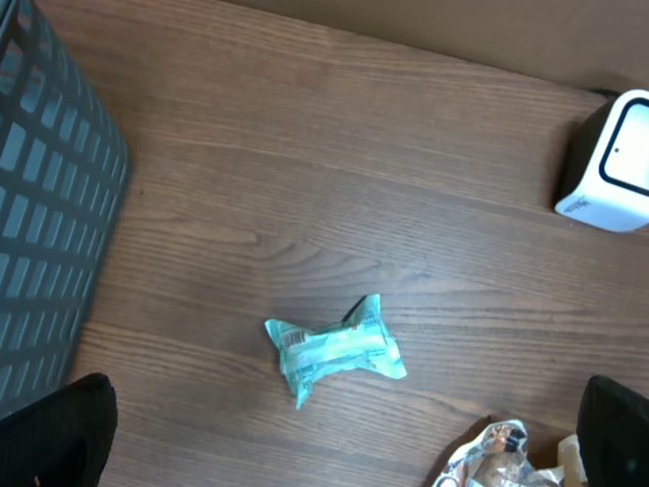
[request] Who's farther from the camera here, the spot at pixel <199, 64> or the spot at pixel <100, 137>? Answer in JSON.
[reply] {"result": "spot at pixel <199, 64>"}
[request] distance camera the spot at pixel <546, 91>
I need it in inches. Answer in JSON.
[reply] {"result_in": 19.7}
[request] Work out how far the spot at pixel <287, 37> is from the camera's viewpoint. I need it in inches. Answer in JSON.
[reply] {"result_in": 19.7}
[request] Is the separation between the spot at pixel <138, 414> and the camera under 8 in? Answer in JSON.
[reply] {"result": false}
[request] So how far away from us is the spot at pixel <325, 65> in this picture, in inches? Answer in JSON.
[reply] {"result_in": 19.5}
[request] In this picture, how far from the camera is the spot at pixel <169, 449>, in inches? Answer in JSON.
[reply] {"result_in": 16.9}
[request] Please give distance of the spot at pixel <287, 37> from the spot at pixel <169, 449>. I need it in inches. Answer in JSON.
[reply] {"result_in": 17.8}
